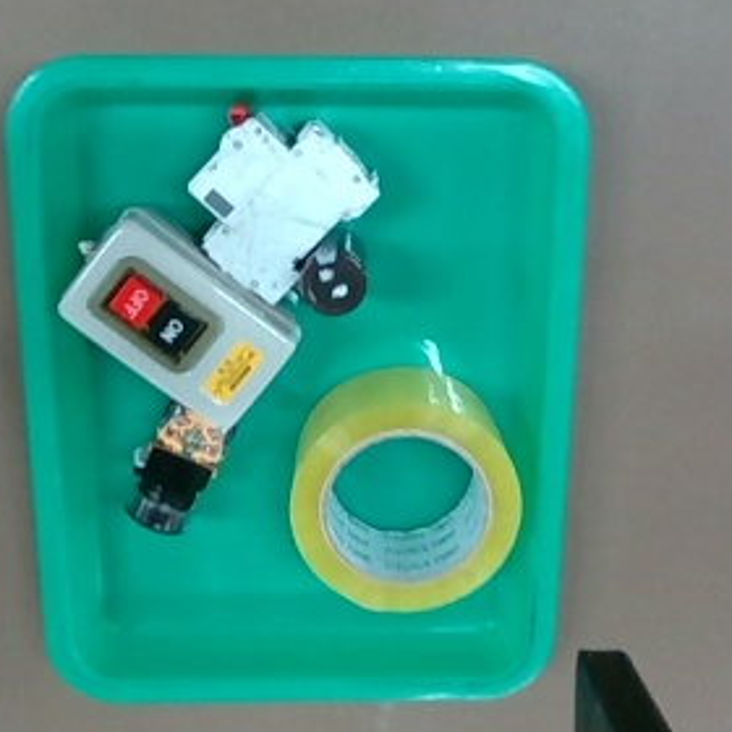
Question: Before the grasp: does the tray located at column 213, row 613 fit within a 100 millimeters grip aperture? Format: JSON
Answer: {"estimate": false}

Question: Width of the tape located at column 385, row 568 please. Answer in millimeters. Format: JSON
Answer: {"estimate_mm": 107}

